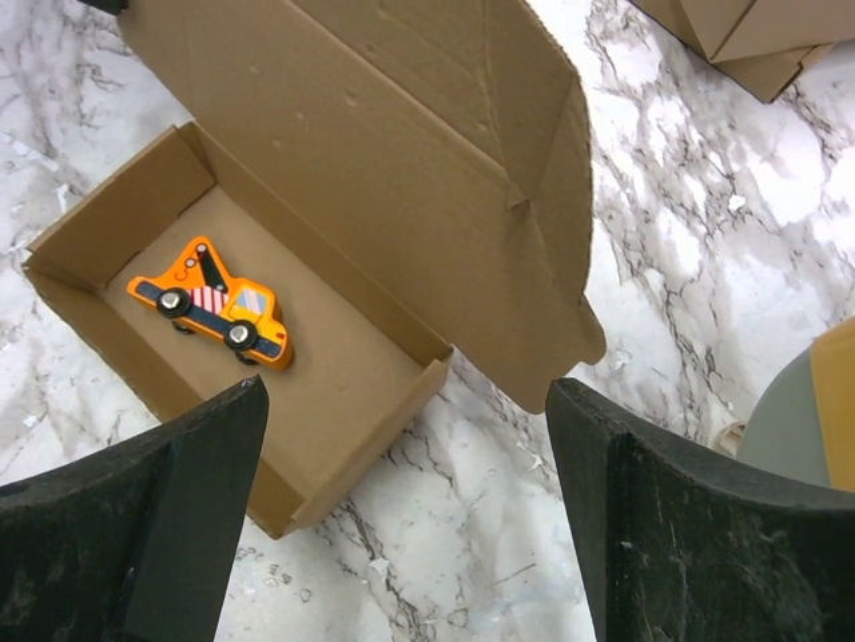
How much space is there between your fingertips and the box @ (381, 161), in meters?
0.084
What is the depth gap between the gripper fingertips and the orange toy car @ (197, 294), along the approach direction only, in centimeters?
10.1
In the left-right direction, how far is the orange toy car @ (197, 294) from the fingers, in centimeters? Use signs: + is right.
-11.0
